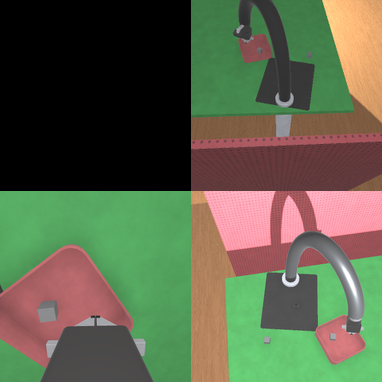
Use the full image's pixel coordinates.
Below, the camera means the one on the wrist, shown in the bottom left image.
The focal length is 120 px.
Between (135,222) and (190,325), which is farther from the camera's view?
(190,325)

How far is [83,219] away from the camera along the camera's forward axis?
0.170 m

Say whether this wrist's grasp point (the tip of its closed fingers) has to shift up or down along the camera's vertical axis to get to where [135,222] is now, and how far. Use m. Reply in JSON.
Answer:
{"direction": "up", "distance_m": 0.141}

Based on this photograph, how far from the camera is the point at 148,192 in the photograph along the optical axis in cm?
17.0

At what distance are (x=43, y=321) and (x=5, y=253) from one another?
0.376 feet

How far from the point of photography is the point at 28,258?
17.7cm

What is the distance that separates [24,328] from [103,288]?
0.518 feet

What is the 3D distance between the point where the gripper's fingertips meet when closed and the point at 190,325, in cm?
26.6

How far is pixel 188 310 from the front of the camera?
266 millimetres

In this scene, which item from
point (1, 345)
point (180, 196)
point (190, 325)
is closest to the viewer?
point (180, 196)

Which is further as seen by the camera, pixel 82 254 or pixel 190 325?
pixel 190 325

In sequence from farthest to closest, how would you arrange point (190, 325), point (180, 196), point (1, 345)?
point (190, 325) → point (1, 345) → point (180, 196)

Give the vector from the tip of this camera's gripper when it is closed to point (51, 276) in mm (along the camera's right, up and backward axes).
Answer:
(-70, 58, -29)

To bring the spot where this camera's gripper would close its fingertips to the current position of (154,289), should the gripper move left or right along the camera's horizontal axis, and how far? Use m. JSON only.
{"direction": "right", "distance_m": 0.116}

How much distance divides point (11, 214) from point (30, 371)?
0.986 ft

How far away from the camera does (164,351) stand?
30.6 cm

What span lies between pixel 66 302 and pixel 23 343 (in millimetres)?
93

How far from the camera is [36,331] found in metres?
0.221

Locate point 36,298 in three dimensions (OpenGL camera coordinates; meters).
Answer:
(-0.098, -0.020, -0.198)

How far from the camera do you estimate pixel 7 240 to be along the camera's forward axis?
0.164m

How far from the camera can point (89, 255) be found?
18.9 cm

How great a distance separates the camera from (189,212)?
18.9cm

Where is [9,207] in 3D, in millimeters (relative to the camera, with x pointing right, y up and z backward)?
(-111, 102, -152)

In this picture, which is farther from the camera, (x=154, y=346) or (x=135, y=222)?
(x=154, y=346)

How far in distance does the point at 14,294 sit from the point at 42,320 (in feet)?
0.203

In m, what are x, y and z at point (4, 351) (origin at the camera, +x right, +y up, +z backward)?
(-0.176, -0.126, -0.230)

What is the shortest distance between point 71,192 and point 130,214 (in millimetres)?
89
